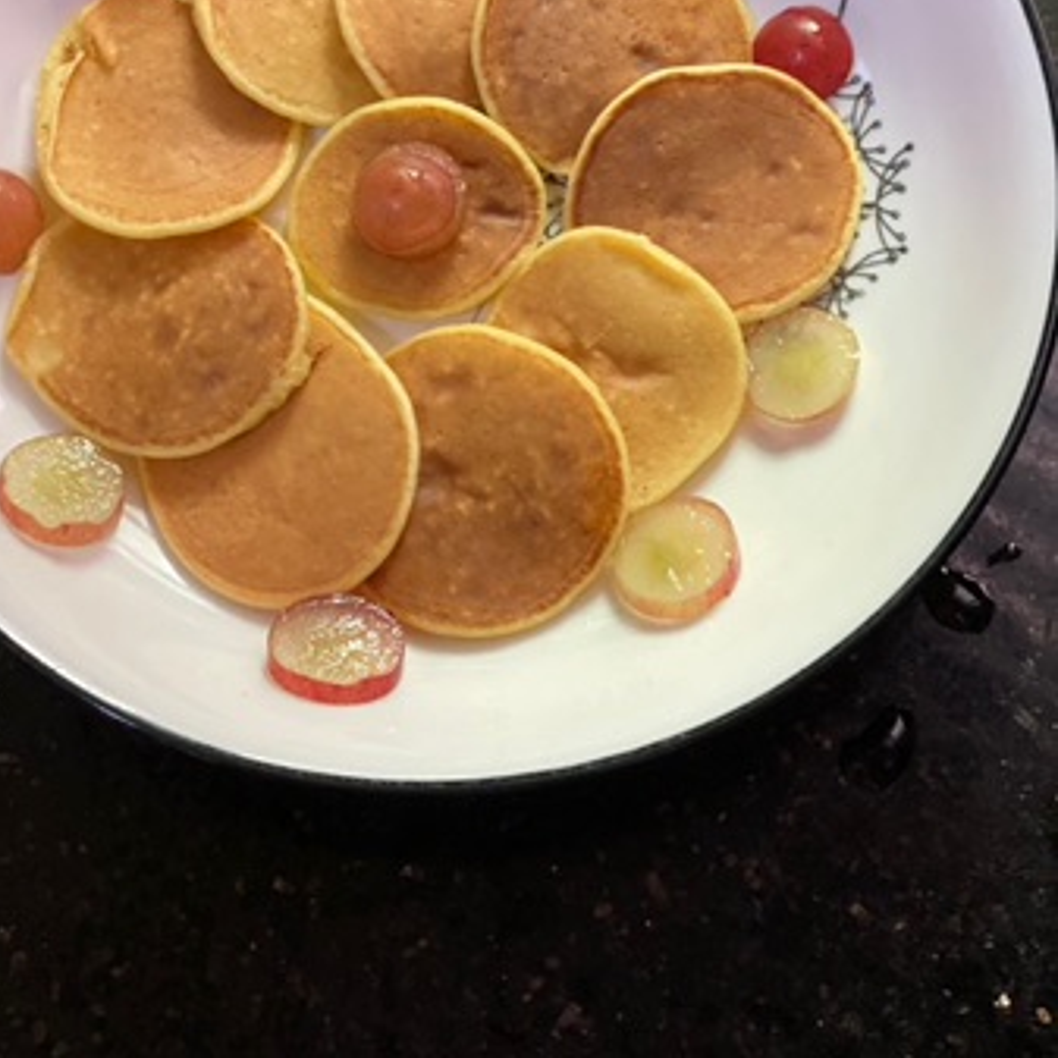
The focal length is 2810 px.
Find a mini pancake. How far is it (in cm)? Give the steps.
Pixel: (500, 485)
Edges: (488, 635), (516, 334)
Span in pixels = sqrt((516 - 488)^2 + (635 - 334)^2) = 302 px
True span: about 5.5 cm
Depth = focal length * true span / span in pixels = 2810 * 5.5 / 302 = 51.2 cm
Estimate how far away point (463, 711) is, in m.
0.50
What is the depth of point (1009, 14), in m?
0.52
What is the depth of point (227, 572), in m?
0.52
